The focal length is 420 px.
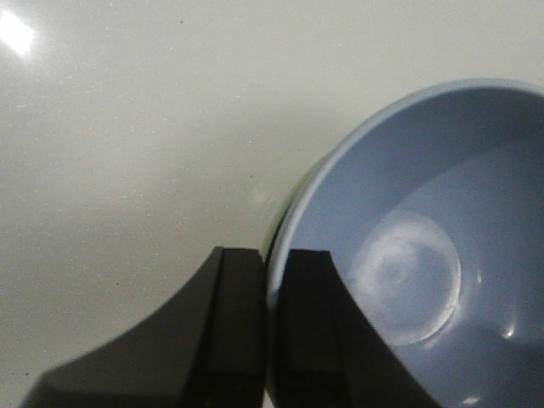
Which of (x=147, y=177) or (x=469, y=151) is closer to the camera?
(x=469, y=151)

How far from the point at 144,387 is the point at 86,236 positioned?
0.484ft

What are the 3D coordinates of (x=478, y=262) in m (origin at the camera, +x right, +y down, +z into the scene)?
(0.083, 0.031, 0.170)

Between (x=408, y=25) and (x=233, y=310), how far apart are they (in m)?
0.18

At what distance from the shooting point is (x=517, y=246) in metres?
0.17

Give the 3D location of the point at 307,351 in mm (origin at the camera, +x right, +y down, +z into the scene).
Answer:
(6, 30, 76)

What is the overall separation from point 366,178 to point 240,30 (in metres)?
0.10

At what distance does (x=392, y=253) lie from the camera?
16.8 centimetres

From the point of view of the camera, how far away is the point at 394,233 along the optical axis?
167 mm

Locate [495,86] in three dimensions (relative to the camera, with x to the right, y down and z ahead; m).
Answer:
(0.066, -0.029, 0.124)

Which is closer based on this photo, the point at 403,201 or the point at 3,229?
the point at 403,201

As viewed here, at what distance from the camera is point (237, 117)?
0.20 metres

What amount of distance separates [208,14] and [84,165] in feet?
0.30

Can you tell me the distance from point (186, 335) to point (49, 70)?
0.541 feet

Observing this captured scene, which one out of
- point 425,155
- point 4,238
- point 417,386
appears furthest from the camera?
point 4,238

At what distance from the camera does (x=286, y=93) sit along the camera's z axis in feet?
0.67

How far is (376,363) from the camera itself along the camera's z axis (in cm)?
7.3

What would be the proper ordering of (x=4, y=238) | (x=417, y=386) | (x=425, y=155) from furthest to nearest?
1. (x=4, y=238)
2. (x=425, y=155)
3. (x=417, y=386)

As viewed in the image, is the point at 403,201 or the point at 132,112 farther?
the point at 132,112

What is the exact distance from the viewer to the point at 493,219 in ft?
0.54

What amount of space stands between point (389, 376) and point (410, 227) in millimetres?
105

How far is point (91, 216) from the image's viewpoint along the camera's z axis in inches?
7.56

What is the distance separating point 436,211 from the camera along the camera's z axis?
0.545 ft
